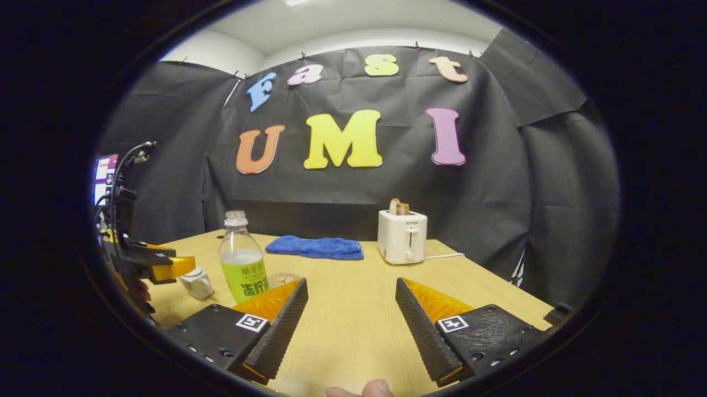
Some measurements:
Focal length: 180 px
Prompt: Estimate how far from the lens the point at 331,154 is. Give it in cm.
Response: Around 75.6cm

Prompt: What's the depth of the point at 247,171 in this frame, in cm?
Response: Around 84.4cm

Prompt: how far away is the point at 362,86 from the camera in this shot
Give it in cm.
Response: Around 74.7cm

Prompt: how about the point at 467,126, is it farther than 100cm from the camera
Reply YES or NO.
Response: NO

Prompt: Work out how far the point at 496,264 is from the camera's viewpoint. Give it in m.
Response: Around 0.599m

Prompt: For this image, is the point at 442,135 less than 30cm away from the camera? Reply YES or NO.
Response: NO

